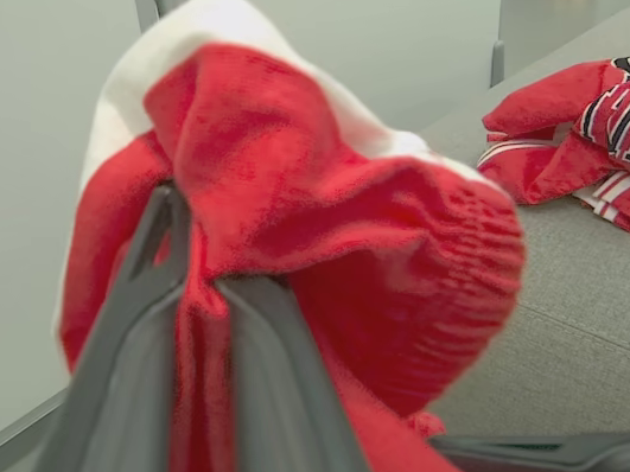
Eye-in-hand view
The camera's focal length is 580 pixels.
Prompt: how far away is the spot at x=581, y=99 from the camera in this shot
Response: 49.8 centimetres

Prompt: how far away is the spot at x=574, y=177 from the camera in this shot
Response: 51.2 centimetres

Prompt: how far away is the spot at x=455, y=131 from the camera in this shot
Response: 67.6 centimetres

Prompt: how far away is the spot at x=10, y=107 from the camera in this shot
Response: 53.9 centimetres

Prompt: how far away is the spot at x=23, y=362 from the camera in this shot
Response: 65.0 centimetres

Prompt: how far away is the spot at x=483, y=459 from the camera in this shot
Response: 13.6 centimetres

